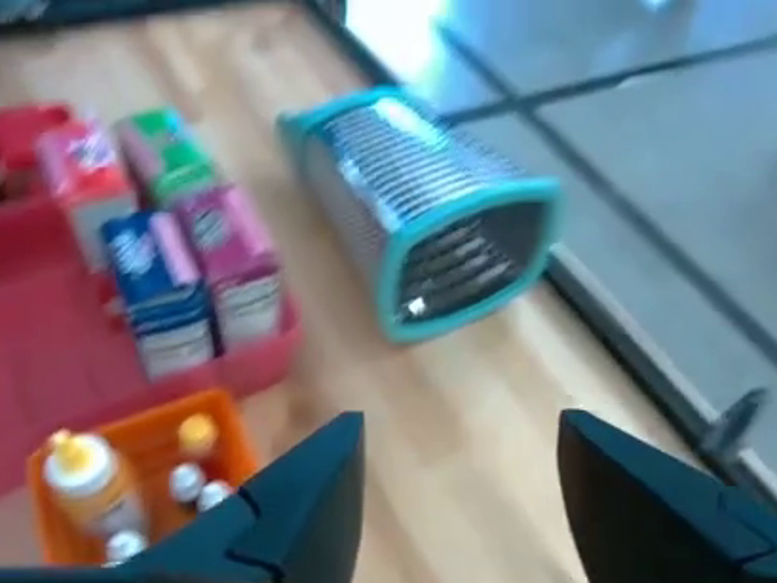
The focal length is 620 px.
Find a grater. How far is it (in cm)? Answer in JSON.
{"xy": [439, 211], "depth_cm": 39.5}
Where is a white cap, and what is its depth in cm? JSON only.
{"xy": [185, 485], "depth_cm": 35.3}
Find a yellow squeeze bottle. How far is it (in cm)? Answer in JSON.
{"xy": [88, 473], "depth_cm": 29.3}
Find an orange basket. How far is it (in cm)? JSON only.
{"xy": [139, 435], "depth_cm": 36.3}
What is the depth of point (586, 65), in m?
2.42
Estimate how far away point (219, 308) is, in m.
0.36
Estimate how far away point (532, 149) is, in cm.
205.8
